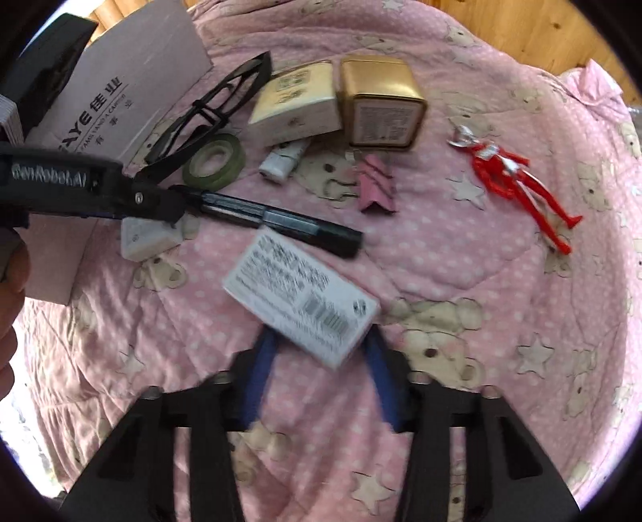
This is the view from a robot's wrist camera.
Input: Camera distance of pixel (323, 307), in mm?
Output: Around 111 mm
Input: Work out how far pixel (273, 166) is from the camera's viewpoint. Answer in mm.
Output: Around 140 mm
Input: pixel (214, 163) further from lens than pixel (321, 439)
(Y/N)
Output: Y
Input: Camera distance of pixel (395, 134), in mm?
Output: Around 132 mm
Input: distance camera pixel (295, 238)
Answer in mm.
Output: Around 131 mm
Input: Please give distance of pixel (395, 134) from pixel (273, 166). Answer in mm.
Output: Around 78 mm
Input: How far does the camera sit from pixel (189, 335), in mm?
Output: Around 128 mm
